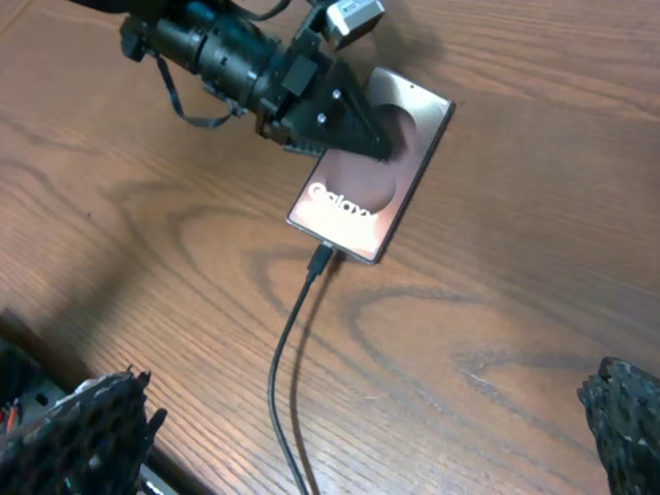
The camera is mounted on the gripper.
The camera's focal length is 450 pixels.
Find the distance between the phone and the camera. (Unit: inches) Just the number.
Answer:
14
